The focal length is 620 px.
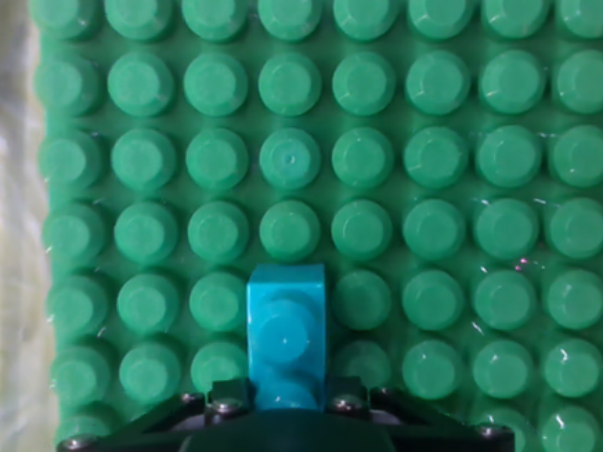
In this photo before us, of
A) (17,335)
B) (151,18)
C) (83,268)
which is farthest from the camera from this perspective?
(17,335)

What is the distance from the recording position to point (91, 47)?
26.9 centimetres

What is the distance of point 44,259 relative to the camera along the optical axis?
33.7cm

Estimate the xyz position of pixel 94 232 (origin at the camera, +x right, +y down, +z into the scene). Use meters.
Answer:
(-0.091, 0.003, 0.274)

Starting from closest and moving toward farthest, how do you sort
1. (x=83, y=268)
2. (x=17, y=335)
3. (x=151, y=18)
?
(x=151, y=18) < (x=83, y=268) < (x=17, y=335)

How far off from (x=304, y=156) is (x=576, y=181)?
4.65 inches

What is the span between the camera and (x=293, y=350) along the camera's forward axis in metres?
0.185

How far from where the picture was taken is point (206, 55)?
0.872 ft

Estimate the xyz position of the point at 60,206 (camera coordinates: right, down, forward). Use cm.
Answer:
(-10.7, -0.9, 27.7)

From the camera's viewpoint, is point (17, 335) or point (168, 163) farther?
point (17, 335)

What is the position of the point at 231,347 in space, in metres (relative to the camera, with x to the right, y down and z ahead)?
(-0.031, 0.055, 0.282)

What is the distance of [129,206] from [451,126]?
146 mm

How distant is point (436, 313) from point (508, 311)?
0.102 ft

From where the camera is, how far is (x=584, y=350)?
11.02 inches

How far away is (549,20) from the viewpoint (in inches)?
10.60

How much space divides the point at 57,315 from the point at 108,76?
10.8 cm

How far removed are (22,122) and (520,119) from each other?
0.249 meters

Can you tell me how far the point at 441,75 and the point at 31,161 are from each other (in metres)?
0.215

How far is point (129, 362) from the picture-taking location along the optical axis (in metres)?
0.282

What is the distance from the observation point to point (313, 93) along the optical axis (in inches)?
10.46

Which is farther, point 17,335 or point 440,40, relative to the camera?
point 17,335

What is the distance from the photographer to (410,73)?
267 mm
